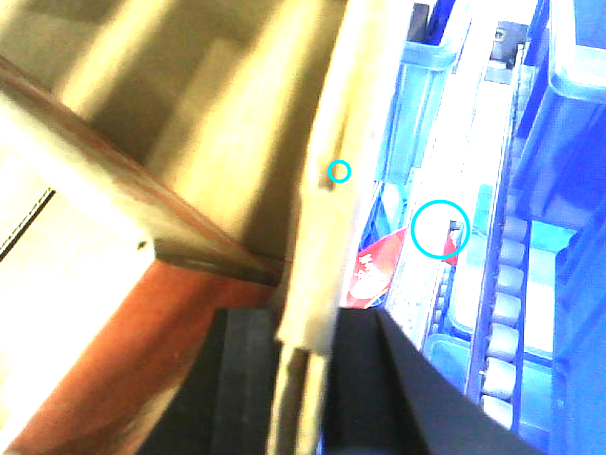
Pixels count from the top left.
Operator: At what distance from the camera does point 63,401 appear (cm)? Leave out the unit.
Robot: 13.3
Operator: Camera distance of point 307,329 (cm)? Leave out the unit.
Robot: 8.9
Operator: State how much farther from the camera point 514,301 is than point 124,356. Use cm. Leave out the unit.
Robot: 34.9
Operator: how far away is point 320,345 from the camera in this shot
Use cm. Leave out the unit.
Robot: 8.9
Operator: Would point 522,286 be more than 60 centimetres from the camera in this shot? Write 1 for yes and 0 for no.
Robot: 0
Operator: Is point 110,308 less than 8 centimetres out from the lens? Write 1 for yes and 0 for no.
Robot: 0
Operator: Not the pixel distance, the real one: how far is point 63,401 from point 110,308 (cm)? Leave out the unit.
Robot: 2.9
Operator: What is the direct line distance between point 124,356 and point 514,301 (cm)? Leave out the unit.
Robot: 42.8
